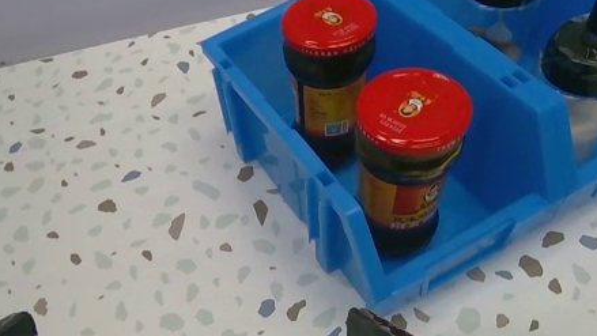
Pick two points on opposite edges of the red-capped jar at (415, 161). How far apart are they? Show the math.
Actual size ≈ 5.3 cm
Endpoints: (361, 161), (453, 161)
Size in pixels = 453 - 361 = 92 px
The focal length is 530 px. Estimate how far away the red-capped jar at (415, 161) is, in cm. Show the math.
Distance = focal length × actual size / size in pixels = 530 × 5.3 / 92 = 30.5 cm
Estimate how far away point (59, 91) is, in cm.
59.6
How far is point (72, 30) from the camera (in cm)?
65.6
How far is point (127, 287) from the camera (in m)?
0.44
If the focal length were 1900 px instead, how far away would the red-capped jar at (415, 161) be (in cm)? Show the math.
Distance = focal length × actual size / size in pixels = 1900 × 5.3 / 92 = 109.5 cm
